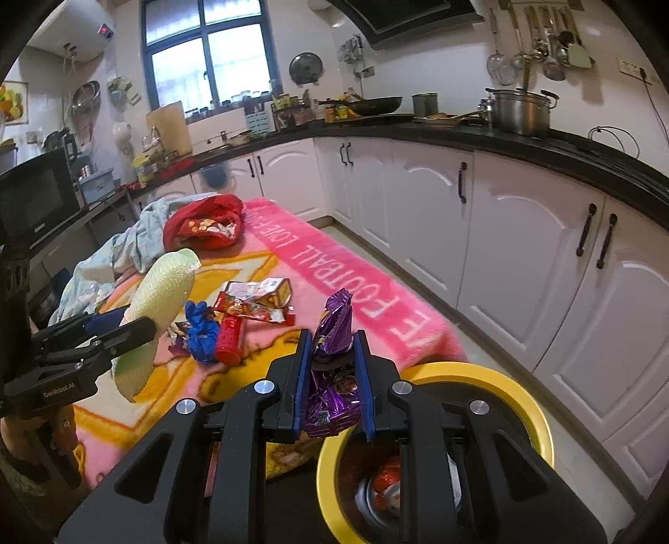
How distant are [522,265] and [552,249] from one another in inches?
4.58

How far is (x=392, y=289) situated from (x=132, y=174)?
2128 millimetres

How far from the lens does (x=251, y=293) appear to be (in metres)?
0.370

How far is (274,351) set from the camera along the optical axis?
30.2 centimetres

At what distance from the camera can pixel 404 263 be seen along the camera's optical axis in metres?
1.158

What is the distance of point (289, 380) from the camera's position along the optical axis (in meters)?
0.083

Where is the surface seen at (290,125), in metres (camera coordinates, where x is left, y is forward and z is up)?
(0.336, 1.808, 1.208)

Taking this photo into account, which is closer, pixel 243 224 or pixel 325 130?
pixel 243 224

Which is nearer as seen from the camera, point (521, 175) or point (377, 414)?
point (377, 414)

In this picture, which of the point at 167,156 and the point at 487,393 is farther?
the point at 167,156

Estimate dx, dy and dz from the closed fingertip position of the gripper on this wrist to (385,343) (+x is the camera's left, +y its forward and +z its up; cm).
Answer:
(-6.1, 15.8, -4.3)

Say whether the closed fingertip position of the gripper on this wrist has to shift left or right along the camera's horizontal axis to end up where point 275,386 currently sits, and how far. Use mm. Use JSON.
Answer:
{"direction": "left", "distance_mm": 20}

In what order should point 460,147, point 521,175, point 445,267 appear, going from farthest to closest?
point 445,267 → point 460,147 → point 521,175

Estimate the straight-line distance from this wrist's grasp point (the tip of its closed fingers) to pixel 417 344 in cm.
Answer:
19.2

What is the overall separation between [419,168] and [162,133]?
188.8cm

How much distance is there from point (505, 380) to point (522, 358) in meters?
0.563

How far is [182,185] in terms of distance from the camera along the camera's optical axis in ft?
4.329

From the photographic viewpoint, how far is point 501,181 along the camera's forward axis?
1.727 ft

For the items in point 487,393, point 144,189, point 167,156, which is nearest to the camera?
point 487,393

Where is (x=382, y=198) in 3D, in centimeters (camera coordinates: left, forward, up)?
(-22.8, 111.4, 34.8)

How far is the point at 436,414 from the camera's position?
6.2 centimetres

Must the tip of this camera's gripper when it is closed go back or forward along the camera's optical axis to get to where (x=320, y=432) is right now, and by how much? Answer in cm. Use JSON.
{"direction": "back", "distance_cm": 2.1}

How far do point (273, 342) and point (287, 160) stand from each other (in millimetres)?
1490

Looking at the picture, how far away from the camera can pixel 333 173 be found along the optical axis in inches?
59.00

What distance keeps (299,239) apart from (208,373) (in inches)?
13.43

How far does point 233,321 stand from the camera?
0.315 m

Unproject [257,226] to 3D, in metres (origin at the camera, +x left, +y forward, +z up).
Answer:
(0.197, 0.646, 0.126)
